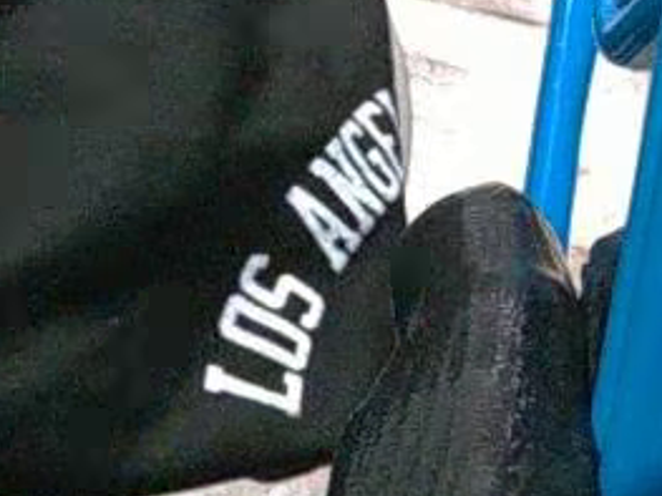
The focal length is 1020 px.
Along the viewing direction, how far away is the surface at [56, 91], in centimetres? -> 24.7 cm.
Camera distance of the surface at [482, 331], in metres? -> 0.067 m.
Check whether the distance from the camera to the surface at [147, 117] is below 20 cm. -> No.
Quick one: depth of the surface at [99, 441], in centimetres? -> 24.4 cm.
